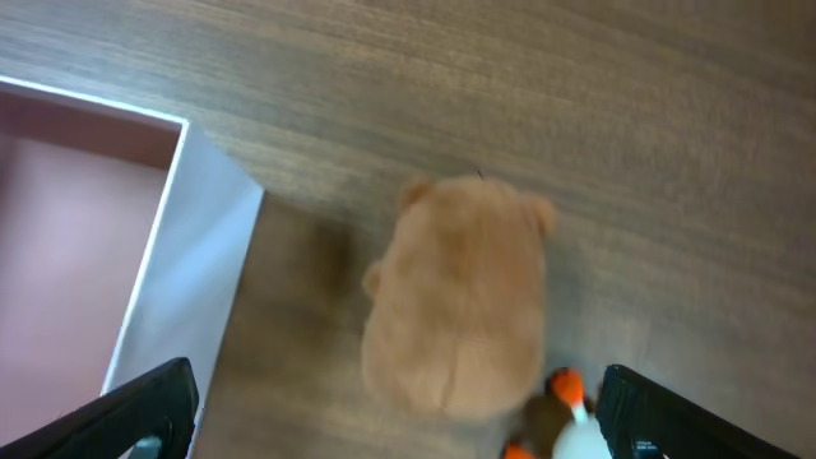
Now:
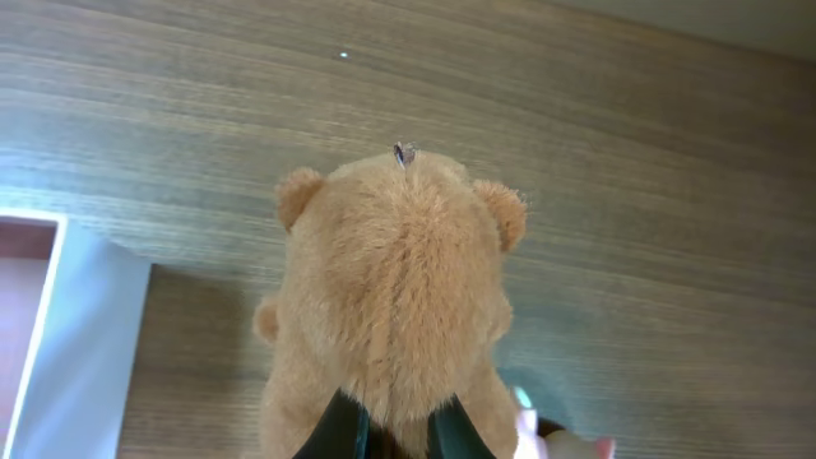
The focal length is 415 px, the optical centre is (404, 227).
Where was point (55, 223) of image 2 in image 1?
[179, 126]
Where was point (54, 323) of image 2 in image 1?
[166, 238]
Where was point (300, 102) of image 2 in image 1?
[440, 30]
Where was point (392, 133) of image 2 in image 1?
[543, 77]
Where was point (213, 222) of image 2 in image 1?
[330, 155]
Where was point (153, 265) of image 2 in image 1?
[265, 192]
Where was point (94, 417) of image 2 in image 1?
[196, 341]
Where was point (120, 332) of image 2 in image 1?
[227, 257]
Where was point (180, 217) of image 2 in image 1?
[297, 145]
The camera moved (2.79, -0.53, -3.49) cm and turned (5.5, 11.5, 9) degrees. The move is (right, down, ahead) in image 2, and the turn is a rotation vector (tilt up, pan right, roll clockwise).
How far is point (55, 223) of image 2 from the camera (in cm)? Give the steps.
Same point in image 1: (179, 126)
Lens distortion: small
Without the rotation = (179, 126) rotated by (-5.5, -11.5, -9) degrees = (49, 204)
Shift in y = 204 − 223 = -19 px
Pixels from centre = 204 − 227 = -23 px
Depth = (focal length × move down − pixels from centre × move ahead) ÷ shift = (415 × (-0.53) − (-23) × (-3.49)) ÷ (-19) = (-219.95 − 80.27) ÷ (-19) = -300.22 ÷ (-19) = 15.8 cm
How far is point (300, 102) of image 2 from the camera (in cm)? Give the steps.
Same point in image 1: (440, 30)
Lens distortion: small
Without the rotation = (440, 30) rotated by (-5.5, -11.5, -9) degrees = (330, 79)
Shift in x = 330 − 300 = 30 px
Pixels from centre = 330 − 404 = -74 px
Depth = (focal length × move right − pixels from centre × move ahead) ÷ shift = (415 × 2.79 − (-74) × (-3.49)) ÷ 30 = (1157.85 − 258.26) ÷ 30 = 899.59 ÷ 30 = 30.0 cm
